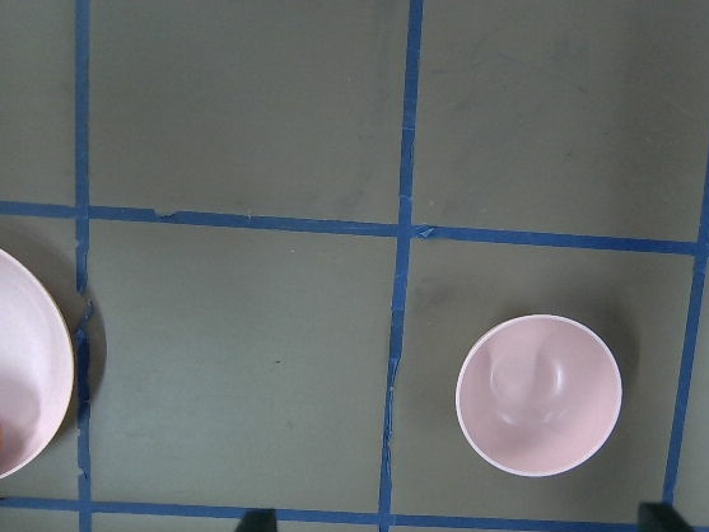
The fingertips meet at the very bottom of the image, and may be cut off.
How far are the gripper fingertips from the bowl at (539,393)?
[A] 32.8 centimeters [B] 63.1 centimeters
[A] 32.8 centimeters
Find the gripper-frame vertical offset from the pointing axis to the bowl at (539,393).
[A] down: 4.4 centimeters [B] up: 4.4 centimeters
[A] down: 4.4 centimeters
